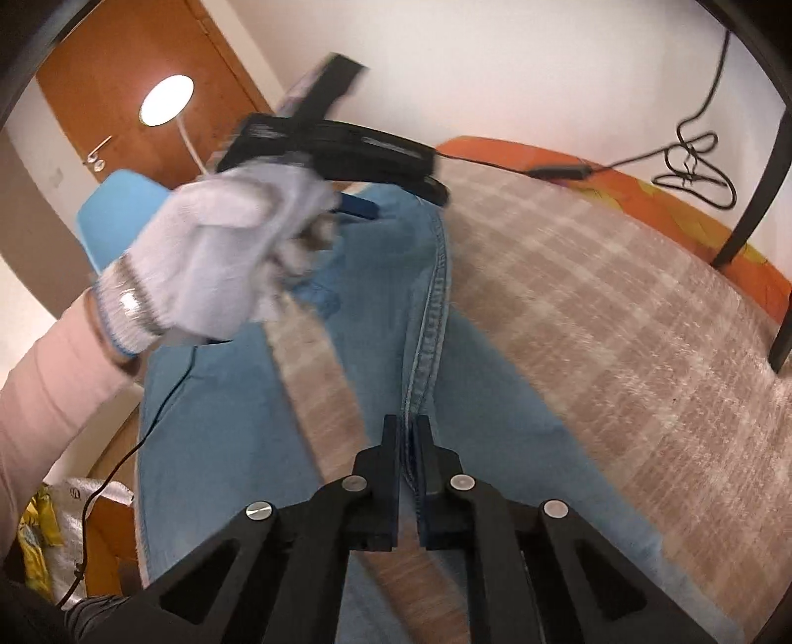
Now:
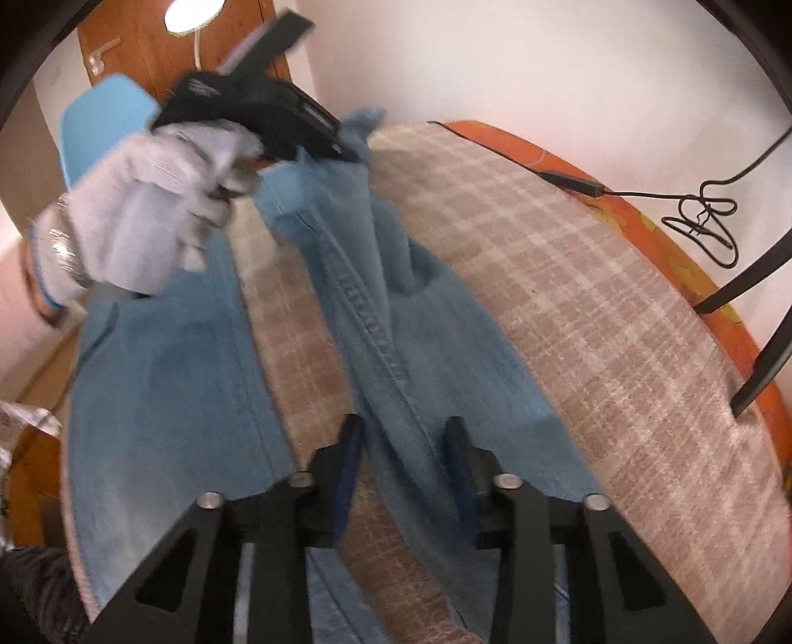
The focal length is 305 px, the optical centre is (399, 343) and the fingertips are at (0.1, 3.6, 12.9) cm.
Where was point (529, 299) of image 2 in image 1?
[528, 308]
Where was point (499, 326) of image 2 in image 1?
[498, 345]
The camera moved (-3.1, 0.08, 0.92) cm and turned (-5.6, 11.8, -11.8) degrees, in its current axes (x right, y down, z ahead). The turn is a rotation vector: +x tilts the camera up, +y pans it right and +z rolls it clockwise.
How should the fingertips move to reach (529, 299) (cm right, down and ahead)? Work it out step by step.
Same point in image 1: (528, 308)
Lens distortion: small
With the camera's turn undone = (528, 308) rotated by (5.6, -11.8, 11.8) degrees = (467, 300)
Parallax in x = 467 − 529 = -62 px
Pixels from centre = 467 − 399 = 68 px
Depth = (focal length × move right − pixels from centre × move ahead) ÷ parallax = (305 × (-3.1) − 68 × 0.92) ÷ (-62) = (-945.5 − 62.56) ÷ (-62) = -1008.06 ÷ (-62) = 16.3 cm
Right of the camera ≈ 7.5 cm
Down from the camera ≈ -2.5 cm
From the fingertips = (right, down, depth) − fingertips = (7.5, -2.5, 16.3) − (0.1, 3.6, 12.9) = (7.4, -6.1, 3.4) cm
Between the fingers? no
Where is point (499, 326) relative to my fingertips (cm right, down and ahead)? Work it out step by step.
Same point in image 1: (498, 345)
Lens distortion: small
With the camera's turn undone = (498, 345) rotated by (5.6, -11.8, 11.8) degrees = (433, 329)
Parallax in x = 433 − 499 = -66 px
Pixels from centre = 433 − 399 = 34 px
Depth = (focal length × move right − pixels from centre × move ahead) ÷ parallax = (305 × (-3.1) − 34 × 0.92) ÷ (-66) = (-945.5 − 31.28) ÷ (-66) = -976.78 ÷ (-66) = 14.8 cm
Right of the camera ≈ 5.1 cm
Down from the camera ≈ -0.8 cm
From the fingertips = (right, down, depth) − fingertips = (5.1, -0.8, 14.8) − (0.1, 3.6, 12.9) = (5.0, -4.4, 1.9) cm
Between the fingers? no
